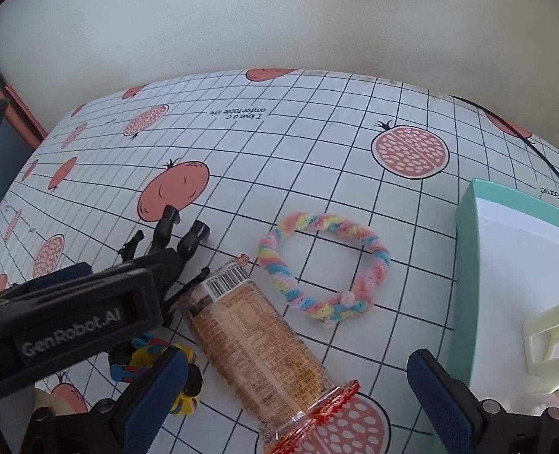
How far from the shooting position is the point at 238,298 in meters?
0.121

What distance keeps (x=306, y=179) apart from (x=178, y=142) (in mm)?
151

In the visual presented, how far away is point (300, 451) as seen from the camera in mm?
97

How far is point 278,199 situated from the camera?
0.184 metres

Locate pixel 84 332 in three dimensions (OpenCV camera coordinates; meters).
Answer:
(-0.062, 0.029, 0.062)

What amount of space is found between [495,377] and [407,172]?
15.1cm

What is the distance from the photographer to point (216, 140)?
0.786 feet

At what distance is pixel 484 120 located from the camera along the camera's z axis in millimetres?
204

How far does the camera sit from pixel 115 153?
0.934 feet

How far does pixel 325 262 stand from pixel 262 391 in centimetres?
8.1

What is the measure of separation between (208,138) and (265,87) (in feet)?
0.335

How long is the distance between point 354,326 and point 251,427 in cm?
7.8

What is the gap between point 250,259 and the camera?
162 mm

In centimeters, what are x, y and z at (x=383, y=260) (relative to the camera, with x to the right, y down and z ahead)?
(5.4, 1.6, 13.1)

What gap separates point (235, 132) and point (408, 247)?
0.598 ft

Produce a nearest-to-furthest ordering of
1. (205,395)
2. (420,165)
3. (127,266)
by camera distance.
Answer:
1. (127,266)
2. (205,395)
3. (420,165)

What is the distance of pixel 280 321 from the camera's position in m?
0.114

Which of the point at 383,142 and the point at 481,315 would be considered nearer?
the point at 481,315

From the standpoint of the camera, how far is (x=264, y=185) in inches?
7.65

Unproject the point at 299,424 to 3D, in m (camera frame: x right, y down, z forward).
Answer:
(0.008, 0.083, 0.089)

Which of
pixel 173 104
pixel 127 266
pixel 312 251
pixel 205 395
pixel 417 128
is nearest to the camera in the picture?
pixel 127 266

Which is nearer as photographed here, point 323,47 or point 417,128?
point 417,128

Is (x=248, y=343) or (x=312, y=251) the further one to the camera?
(x=312, y=251)
